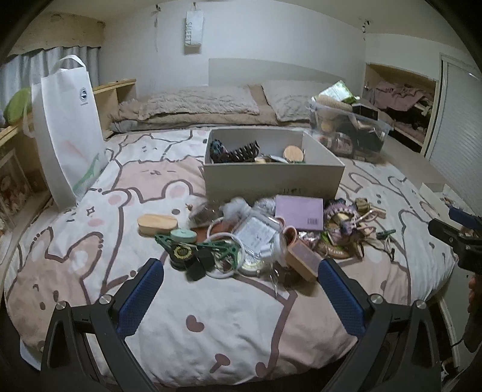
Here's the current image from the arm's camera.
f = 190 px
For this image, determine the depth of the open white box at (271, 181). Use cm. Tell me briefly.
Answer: Depth: 36.9 cm.
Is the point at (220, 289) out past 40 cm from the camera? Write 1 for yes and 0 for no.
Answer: 0
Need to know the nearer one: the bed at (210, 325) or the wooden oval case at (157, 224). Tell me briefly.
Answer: The nearer one is the bed.
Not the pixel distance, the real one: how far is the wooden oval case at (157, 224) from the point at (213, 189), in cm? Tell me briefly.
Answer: The distance is about 13.5 cm.
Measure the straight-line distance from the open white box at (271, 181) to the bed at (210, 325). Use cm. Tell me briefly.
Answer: I get 28.5 cm.
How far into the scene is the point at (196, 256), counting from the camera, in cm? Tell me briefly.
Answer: Its depth is about 28.5 cm.
